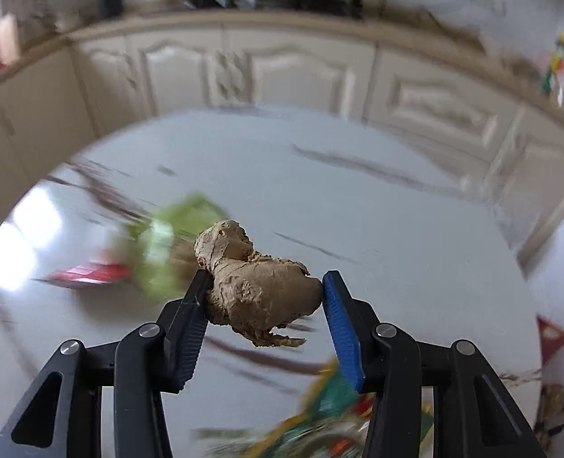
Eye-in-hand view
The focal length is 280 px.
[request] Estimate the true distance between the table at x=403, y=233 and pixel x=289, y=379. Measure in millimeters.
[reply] 155
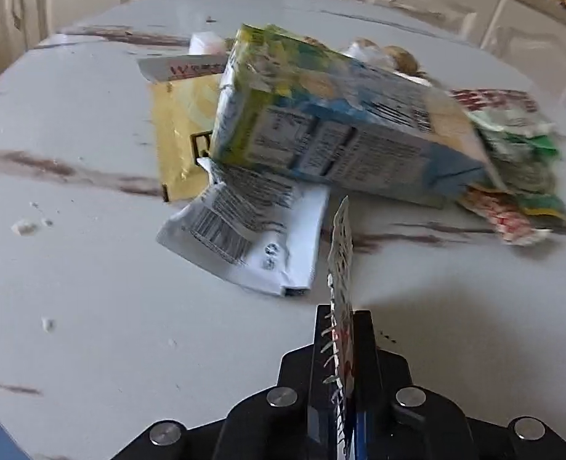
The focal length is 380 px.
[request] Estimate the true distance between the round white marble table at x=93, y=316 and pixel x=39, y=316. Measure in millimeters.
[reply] 24
